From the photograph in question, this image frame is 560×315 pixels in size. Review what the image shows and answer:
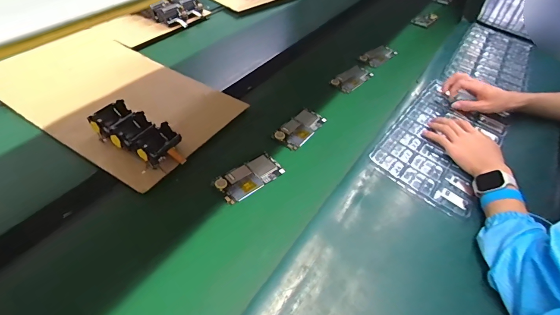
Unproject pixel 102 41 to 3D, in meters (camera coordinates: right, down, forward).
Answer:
(-0.438, -0.285, 0.832)

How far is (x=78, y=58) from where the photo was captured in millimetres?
804

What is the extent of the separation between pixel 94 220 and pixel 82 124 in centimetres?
18.5

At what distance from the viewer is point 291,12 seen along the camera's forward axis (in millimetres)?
1177

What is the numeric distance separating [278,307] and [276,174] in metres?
0.24

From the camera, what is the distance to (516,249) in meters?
0.48

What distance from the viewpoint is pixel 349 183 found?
2.061 feet

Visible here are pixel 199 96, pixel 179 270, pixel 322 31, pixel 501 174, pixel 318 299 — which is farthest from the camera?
pixel 322 31

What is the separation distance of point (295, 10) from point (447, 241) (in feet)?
3.09

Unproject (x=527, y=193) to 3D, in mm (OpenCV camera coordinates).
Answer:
(505, 73, 690)

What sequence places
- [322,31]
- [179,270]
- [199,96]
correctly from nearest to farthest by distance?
[179,270] → [199,96] → [322,31]

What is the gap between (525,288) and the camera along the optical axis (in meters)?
0.45

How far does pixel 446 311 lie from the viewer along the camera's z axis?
47.3cm

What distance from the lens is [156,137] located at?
62.8 cm

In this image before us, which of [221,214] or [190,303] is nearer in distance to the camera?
[190,303]

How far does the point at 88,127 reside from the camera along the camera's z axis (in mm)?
629

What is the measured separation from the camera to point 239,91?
0.80 meters

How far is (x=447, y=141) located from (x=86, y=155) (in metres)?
0.69

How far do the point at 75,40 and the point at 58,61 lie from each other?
0.07 metres

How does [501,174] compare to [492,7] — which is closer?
[501,174]

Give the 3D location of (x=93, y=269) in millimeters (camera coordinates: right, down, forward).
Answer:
(-312, 188, 567)

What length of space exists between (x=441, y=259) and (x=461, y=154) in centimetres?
23.9

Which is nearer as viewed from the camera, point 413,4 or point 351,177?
point 351,177
